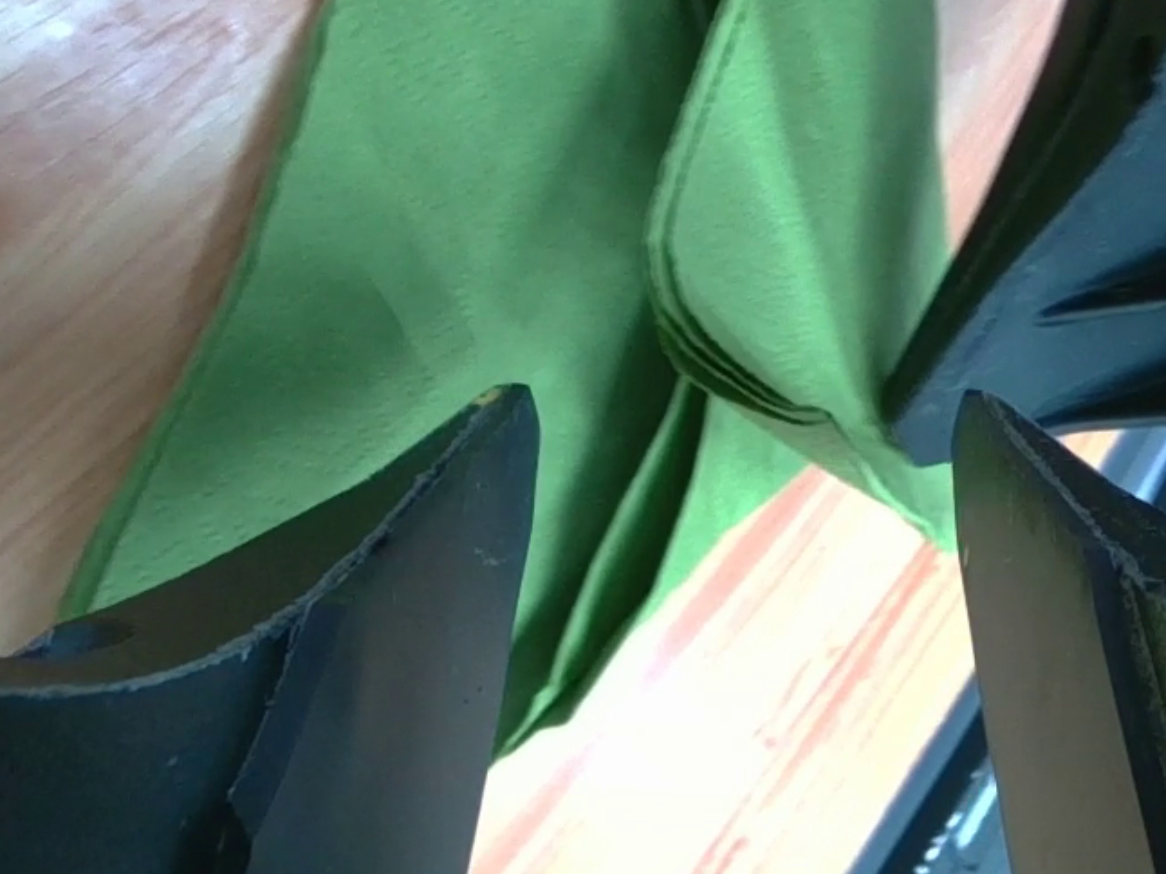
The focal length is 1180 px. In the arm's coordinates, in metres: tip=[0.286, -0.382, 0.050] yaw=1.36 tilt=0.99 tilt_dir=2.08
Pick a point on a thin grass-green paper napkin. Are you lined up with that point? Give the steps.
Thin grass-green paper napkin: at (600, 203)
Spot straight below the gripper: (548, 348)
Offset right in the picture ≈ 0.010 m
Offset up in the picture ≈ 0.021 m
Picture right, in the arm's axes = (cos(yaw), sin(yaw)) = (cos(1.36), sin(1.36)) = (0.209, 0.978)
Picture up, in the arm's axes = (-sin(yaw), cos(yaw)) = (-0.978, 0.209)
Move = offset right · picture right + offset up · picture up = 0.010 · (0.209, 0.978) + 0.021 · (-0.978, 0.209) = (-0.018, 0.014) m
Goal = tip + move = (0.286, -0.382) + (-0.018, 0.014) = (0.268, -0.368) m
Length of the move = √((-0.018)² + 0.014²) = 0.023 m
Lined up (within 0.02 m)? 0.023 ≥ 0.02, so no
